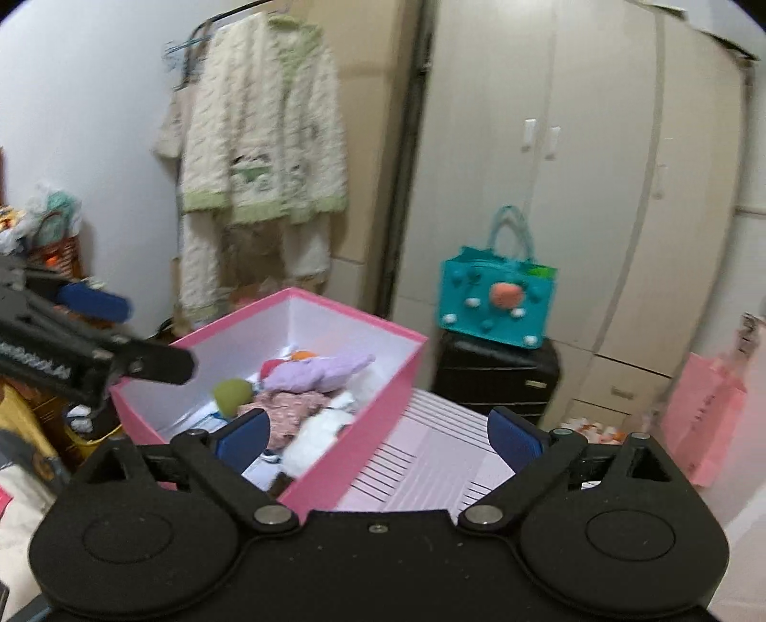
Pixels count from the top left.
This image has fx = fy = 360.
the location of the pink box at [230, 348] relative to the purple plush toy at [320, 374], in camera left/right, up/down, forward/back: 0.117 m left, 0.023 m up and 0.044 m forward
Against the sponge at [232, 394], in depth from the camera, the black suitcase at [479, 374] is farther.
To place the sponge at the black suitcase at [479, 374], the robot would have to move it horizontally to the right in the image.
